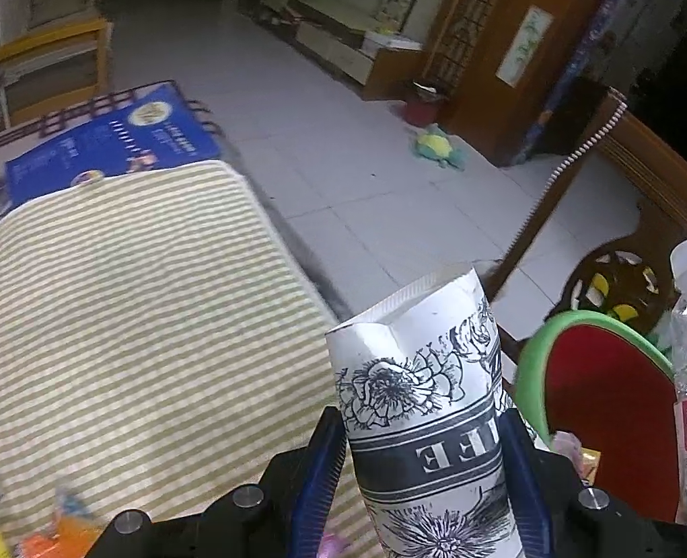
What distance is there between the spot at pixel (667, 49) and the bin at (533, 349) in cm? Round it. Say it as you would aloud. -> Three hundred seventy-six centimetres
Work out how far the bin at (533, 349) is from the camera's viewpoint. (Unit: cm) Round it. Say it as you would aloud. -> Twenty-nine centimetres
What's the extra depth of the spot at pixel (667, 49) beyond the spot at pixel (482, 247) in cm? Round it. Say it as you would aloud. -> Fifty-nine centimetres
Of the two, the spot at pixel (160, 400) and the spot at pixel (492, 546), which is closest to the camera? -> The spot at pixel (492, 546)
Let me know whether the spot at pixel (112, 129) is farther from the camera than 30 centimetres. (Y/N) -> Y
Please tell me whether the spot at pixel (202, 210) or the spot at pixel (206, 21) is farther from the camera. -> The spot at pixel (206, 21)
